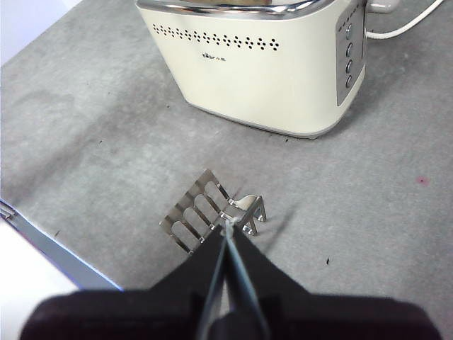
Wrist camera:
Prompt: Report the horizontal and vertical correction that brings the gripper in line with the toaster near [272, 65].
A. left by 4.1 centimeters, down by 5.4 centimeters B. right by 4.1 centimeters, up by 5.4 centimeters C. left by 4.1 centimeters, up by 5.4 centimeters D. right by 4.1 centimeters, down by 5.4 centimeters
Response: B.

Prompt: Camera-to-toaster near [272, 65] range?
A. 31.6 centimeters B. 16.6 centimeters C. 4.6 centimeters D. 8.7 centimeters
Response: A.

Prompt: gripper to the button near [350, 46] move?? left right up down fwd back
A. right by 11.9 centimeters, down by 7.1 centimeters, forward by 23.0 centimeters B. left by 11.9 centimeters, up by 7.1 centimeters, forward by 23.0 centimeters C. left by 11.9 centimeters, down by 7.1 centimeters, forward by 23.0 centimeters D. right by 11.9 centimeters, up by 7.1 centimeters, forward by 23.0 centimeters
Response: D.

